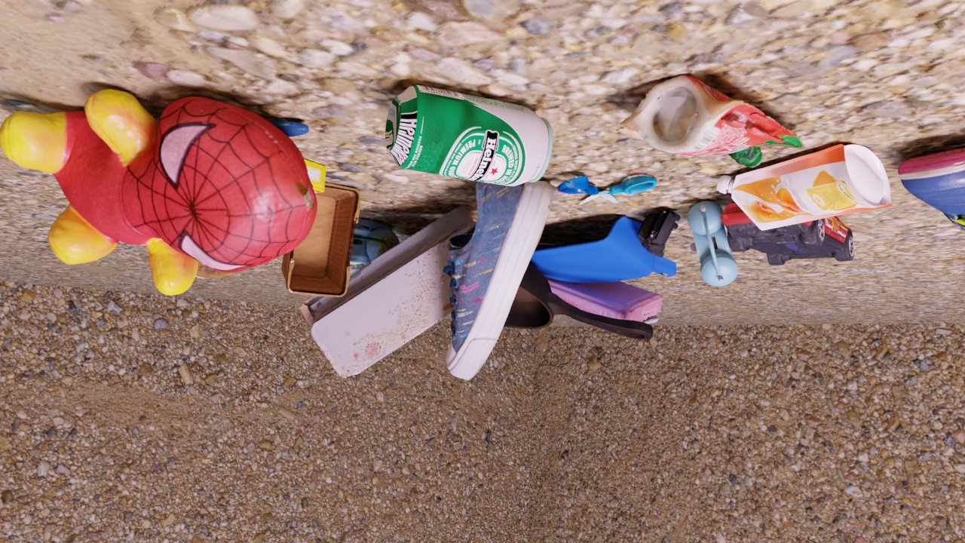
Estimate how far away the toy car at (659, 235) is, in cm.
76.3
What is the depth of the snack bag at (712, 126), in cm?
45.8
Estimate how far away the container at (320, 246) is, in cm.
71.9
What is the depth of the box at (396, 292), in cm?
77.5
